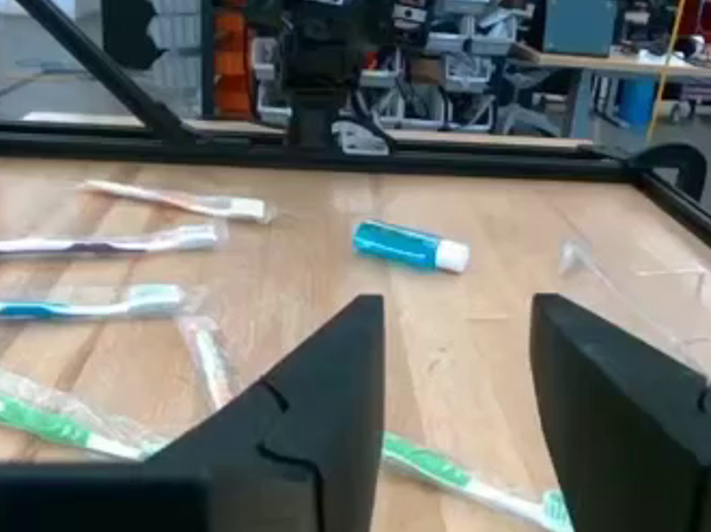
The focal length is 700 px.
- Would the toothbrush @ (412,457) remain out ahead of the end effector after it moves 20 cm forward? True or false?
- false
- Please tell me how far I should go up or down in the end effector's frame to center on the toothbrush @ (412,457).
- down: 17.4 cm
